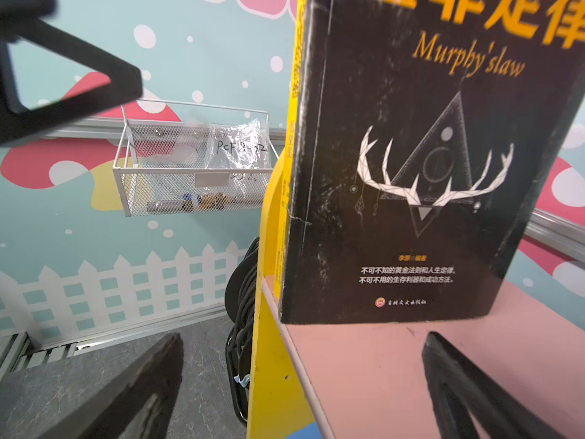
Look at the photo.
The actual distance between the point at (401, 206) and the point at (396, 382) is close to 0.084 metres.
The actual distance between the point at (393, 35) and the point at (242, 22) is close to 0.460 metres.
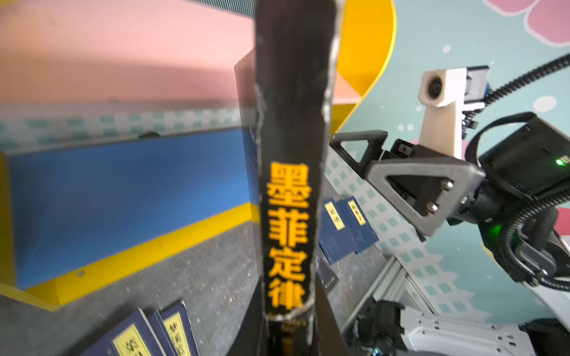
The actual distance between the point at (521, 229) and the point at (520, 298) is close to 0.542 metres.
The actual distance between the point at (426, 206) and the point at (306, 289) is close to 0.162 metres.
